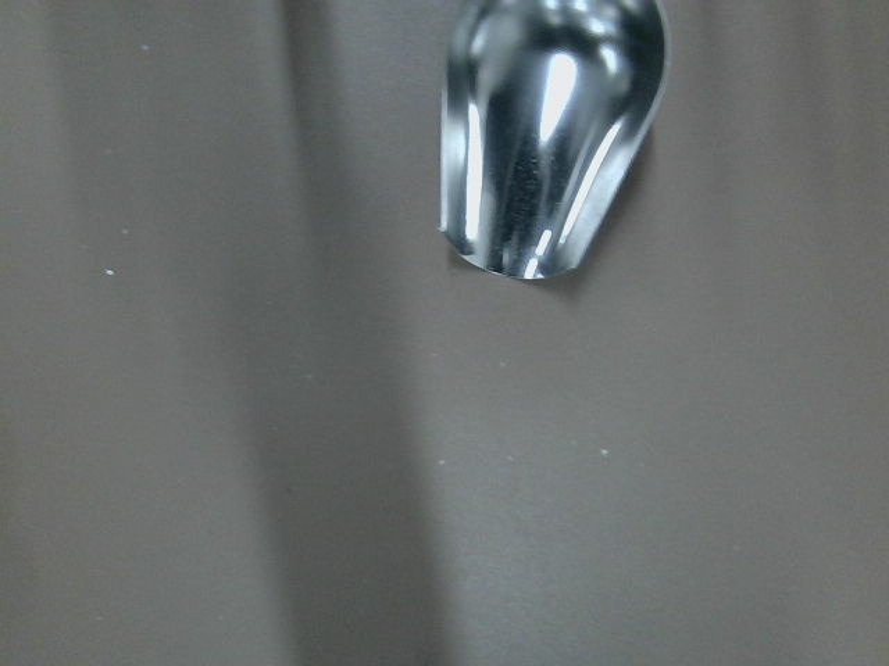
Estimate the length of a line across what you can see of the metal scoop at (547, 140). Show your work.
Physical size ≈ 10.2 cm
Endpoints: (439, 140), (643, 140)
Size in pixels = 643 - 439 = 204 px
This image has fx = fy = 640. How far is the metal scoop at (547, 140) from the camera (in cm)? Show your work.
Depth = focal length · physical size / size in pixels = 640 · 10.2 / 204 = 32.0 cm
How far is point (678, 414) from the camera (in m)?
0.330
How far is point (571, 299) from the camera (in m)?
0.329
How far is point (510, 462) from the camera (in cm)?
33.6
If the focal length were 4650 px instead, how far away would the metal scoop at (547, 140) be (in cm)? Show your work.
Depth = focal length · physical size / size in pixels = 4650 · 10.2 / 204 = 232.5 cm
